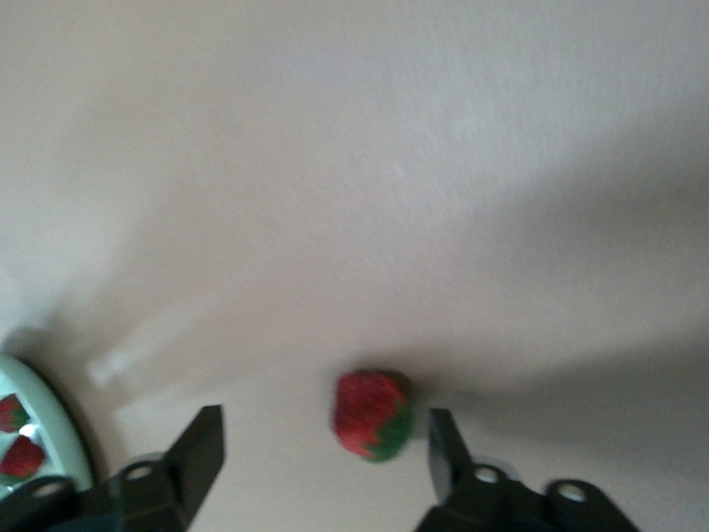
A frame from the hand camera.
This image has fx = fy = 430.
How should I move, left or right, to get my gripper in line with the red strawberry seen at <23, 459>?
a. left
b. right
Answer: a
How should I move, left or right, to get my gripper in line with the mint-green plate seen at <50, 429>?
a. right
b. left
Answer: b
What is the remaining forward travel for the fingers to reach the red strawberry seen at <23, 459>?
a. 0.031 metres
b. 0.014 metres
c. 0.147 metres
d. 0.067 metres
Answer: c
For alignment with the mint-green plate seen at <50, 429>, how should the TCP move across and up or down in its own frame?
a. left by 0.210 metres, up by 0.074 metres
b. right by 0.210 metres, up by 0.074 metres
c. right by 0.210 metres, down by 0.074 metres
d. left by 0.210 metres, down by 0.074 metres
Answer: d
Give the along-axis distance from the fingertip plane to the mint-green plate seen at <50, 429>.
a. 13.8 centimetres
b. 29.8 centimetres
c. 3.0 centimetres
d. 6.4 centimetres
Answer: a
